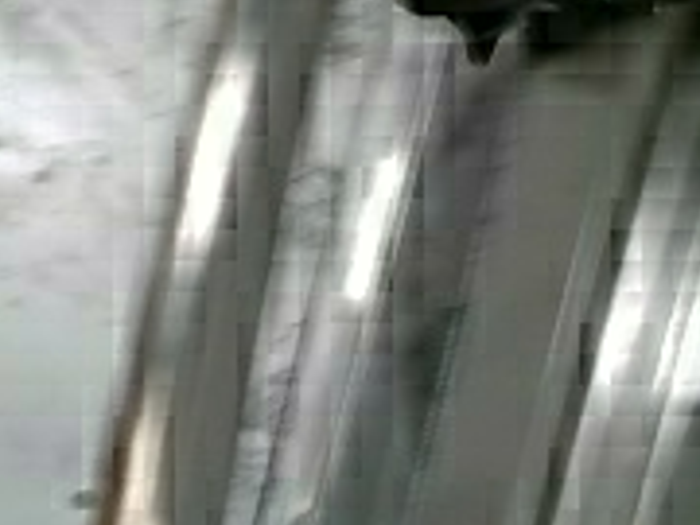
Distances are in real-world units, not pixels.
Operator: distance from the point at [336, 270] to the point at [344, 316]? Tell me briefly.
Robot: Roughly 1.3 centimetres in a straight line.
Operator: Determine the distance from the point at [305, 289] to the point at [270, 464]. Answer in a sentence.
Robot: It comes to 5.0 centimetres.
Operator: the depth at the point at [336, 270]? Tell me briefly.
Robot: Looks like 33.3 centimetres.
